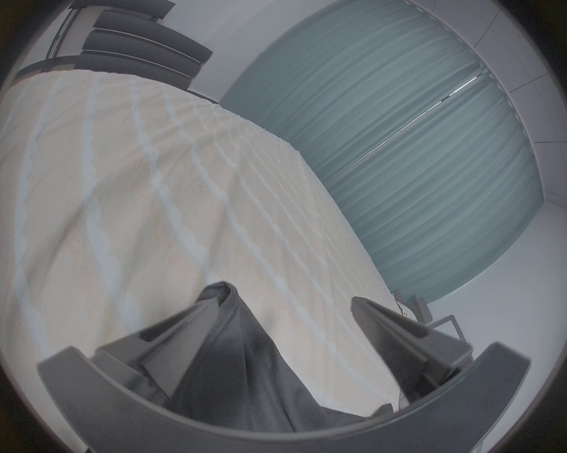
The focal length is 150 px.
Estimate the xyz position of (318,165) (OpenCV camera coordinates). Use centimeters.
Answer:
(31.8, -55.4, 131.9)

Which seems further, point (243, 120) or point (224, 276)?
point (243, 120)

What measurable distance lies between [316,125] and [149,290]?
155.4 centimetres

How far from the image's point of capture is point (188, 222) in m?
0.142

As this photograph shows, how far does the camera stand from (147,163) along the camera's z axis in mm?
129

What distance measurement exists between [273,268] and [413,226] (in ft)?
4.853

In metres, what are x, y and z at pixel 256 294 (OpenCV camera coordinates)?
(-0.030, 0.075, 0.159)

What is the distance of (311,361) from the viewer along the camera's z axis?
0.154 metres

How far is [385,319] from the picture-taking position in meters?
0.061

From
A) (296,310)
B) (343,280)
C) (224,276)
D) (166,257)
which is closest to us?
(166,257)

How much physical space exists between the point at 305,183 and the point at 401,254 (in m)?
1.249

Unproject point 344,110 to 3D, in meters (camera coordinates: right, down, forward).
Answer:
(0.542, -1.022, 1.095)

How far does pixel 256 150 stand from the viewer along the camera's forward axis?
1.342ft

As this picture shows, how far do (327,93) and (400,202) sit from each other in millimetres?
1184

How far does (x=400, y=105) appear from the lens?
878 mm

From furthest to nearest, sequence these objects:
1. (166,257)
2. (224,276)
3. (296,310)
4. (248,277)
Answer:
(296,310) > (248,277) > (224,276) > (166,257)

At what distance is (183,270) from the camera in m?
0.114

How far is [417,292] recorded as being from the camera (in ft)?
4.037

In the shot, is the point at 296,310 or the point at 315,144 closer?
the point at 296,310

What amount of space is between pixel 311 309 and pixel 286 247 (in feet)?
0.353

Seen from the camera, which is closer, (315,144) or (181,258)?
(181,258)

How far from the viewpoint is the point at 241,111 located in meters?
1.470

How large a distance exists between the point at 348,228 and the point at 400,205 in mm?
690
